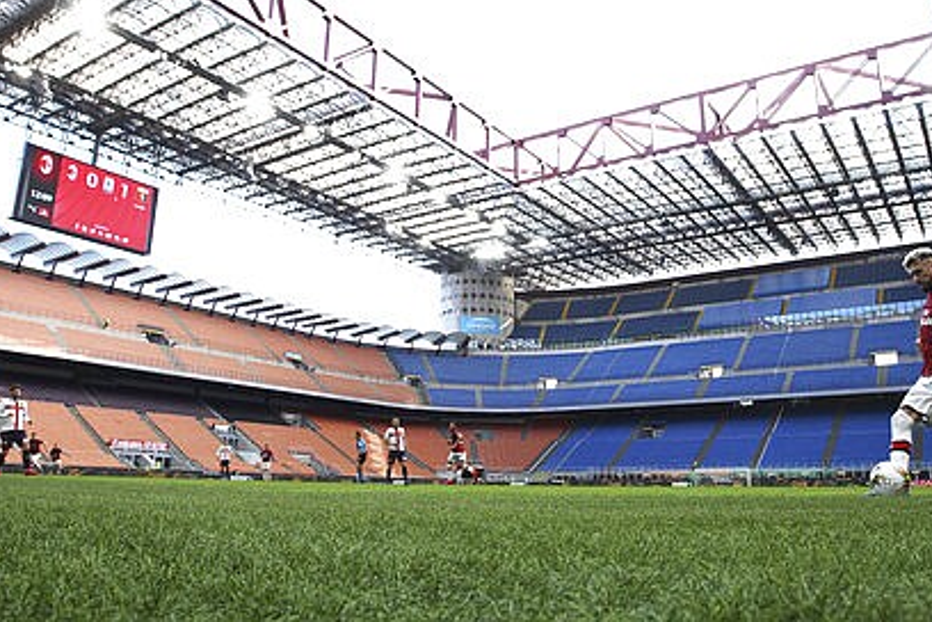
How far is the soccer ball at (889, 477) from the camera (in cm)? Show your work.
Edges: (868, 477), (909, 477)
True span ≈ 37.0 cm
Apparent span = 909 - 868 = 41 px
Focal length ≈ 760 px
Distance = focal length × true span / apparent span = 760 × 37.0 / 41 = 685.9 cm
